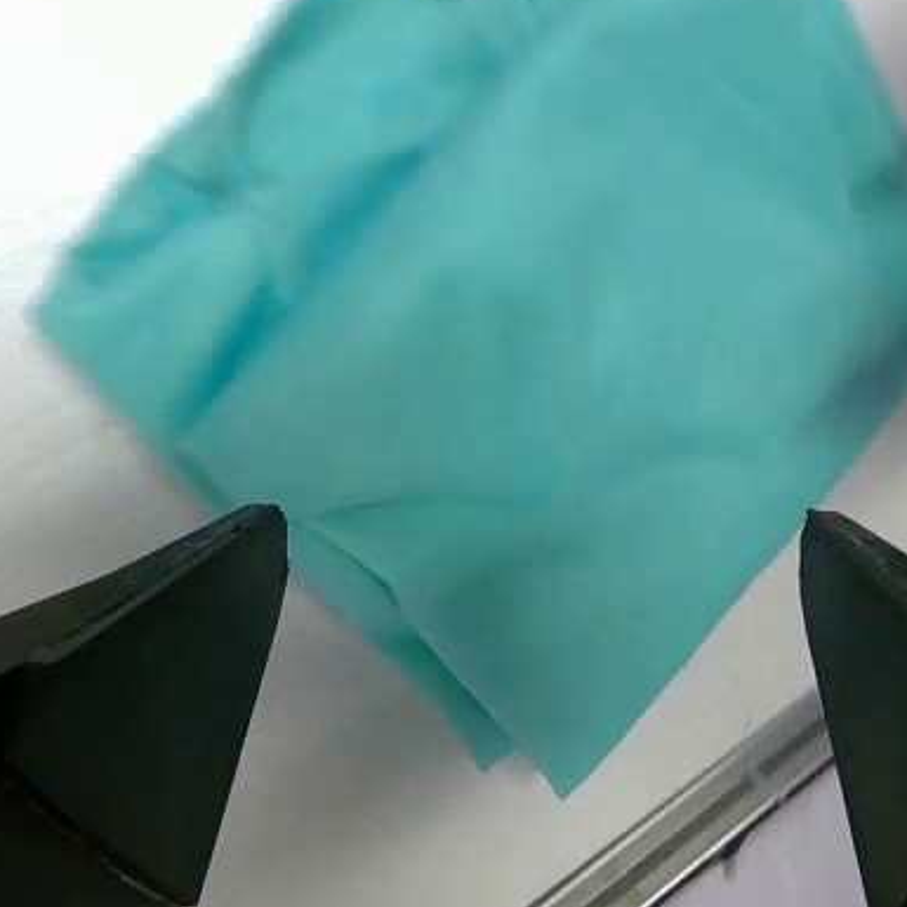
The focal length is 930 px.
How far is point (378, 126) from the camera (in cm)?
24.9
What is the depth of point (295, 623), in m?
0.26
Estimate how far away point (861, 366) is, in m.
0.33
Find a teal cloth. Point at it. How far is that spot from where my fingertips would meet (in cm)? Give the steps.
Where the fingertips would meet: at (537, 530), depth ≈ 14.9 cm
Teal cloth: at (538, 274), depth ≈ 25.8 cm
Ahead = object depth - fingertip depth = 25.8 - 14.9 = 10.9 cm
Right of the fingertips ≈ -0.4 cm
Down from the fingertips ≈ -5.9 cm
Straight-line distance = √(ahead² + right² + down²) = √(10.9² + (-0.4)² + (-5.9)²) = 12.4 cm
